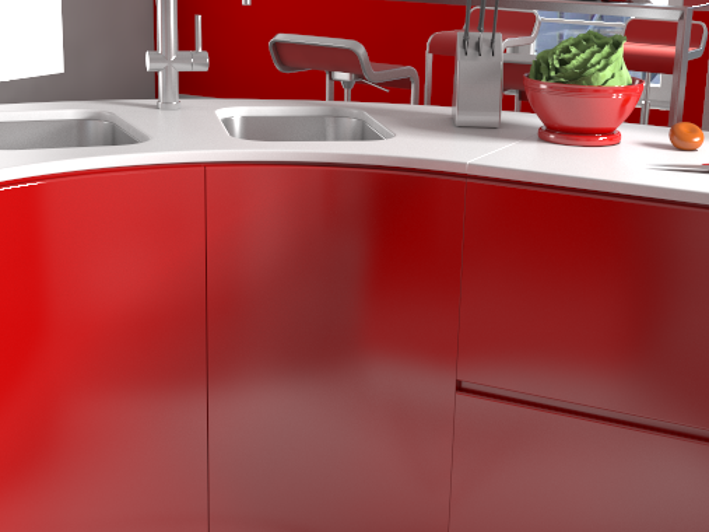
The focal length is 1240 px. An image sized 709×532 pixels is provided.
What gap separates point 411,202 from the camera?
7.13ft

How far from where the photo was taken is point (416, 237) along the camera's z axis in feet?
7.17

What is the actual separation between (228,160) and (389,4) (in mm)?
5491

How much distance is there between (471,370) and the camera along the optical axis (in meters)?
2.20

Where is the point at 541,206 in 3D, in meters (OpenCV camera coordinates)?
(0.31, -0.10, 2.07)

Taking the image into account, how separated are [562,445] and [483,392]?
0.17m

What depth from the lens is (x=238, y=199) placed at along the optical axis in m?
2.19

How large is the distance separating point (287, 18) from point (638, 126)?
551cm

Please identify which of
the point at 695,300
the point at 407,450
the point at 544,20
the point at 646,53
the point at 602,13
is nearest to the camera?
the point at 695,300

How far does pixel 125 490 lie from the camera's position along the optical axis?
225 centimetres

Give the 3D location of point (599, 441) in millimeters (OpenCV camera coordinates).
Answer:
(422, 302, 2117)

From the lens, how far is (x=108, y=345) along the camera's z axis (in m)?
2.16

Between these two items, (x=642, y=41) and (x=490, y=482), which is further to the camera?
(x=642, y=41)

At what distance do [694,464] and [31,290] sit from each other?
1.13 metres

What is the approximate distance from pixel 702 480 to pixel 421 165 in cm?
71

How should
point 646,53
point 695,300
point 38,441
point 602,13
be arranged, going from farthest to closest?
1. point 646,53
2. point 602,13
3. point 38,441
4. point 695,300

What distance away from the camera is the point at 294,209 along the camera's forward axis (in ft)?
7.24

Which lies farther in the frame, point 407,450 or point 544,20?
point 544,20

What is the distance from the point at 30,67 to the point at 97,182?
19.5 ft

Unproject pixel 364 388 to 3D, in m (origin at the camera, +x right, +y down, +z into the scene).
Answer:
(0.02, 0.23, 2.29)

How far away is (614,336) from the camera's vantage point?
206 centimetres

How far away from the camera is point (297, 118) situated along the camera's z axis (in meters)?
2.67

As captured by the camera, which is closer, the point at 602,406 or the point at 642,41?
the point at 602,406
